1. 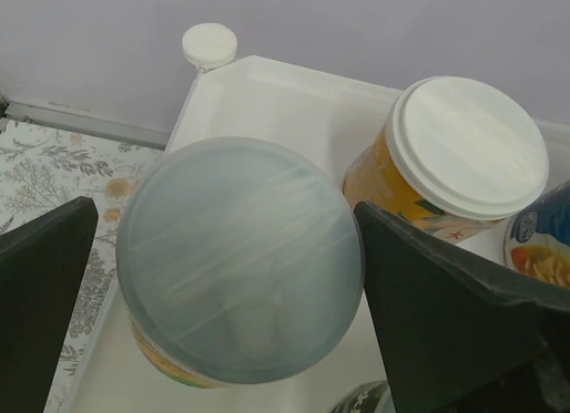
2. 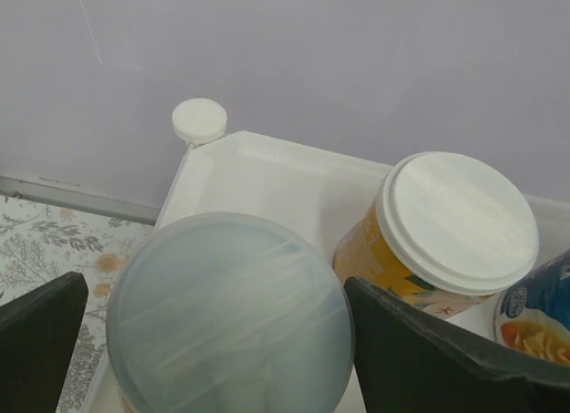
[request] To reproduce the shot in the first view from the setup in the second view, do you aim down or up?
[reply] down
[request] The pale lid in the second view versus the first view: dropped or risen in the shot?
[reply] dropped
